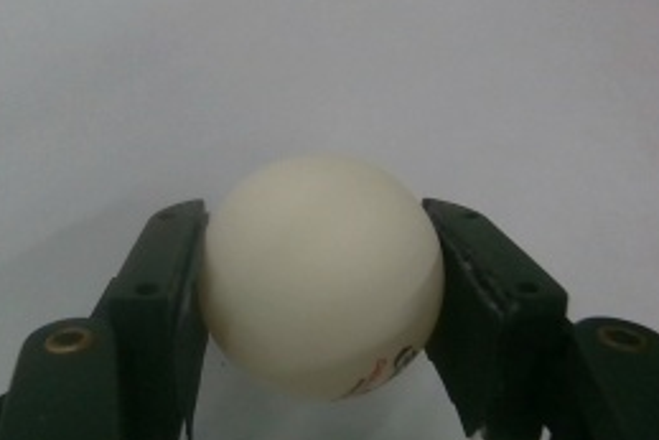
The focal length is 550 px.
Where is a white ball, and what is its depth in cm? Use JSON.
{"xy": [321, 275], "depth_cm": 7.3}
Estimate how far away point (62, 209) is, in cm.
13.6
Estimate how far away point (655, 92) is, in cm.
18.2
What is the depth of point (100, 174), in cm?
14.2
